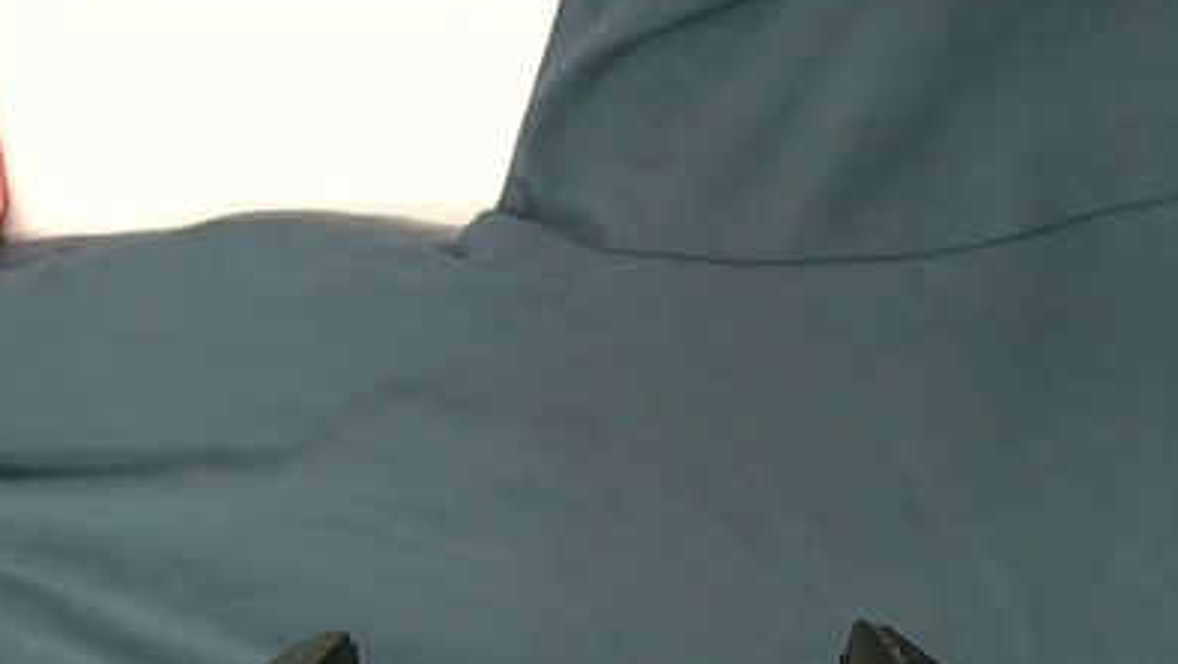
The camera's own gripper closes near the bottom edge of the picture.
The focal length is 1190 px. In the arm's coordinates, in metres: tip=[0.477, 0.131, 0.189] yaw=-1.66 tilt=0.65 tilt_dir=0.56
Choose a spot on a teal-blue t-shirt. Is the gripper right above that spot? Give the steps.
Teal-blue t-shirt: at (877, 369)
Spot straight below the gripper: (897, 358)
Error right in the image ~ -0.005 m
Error up in the image ~ -0.003 m
Image right, in the arm's axes = (cos(yaw), sin(yaw)) = (cos(-1.66), sin(-1.66)) = (-0.089, -0.996)
Image up, in the arm's axes = (-sin(yaw), cos(yaw)) = (0.996, -0.089)
Move = error right * image right + error up * image up = -0.005 * (-0.089, -0.996) + (-0.003) * (0.996, -0.089) = (-0.003, 0.005) m
Target = tip + move = (0.477, 0.131) + (-0.003, 0.005) = (0.474, 0.136) m
Distance to move = sqrt((-0.003)**2 + 0.005**2) = 0.006 m
Lined up (within 0.02 m)? 0.006 < 0.02, so yes
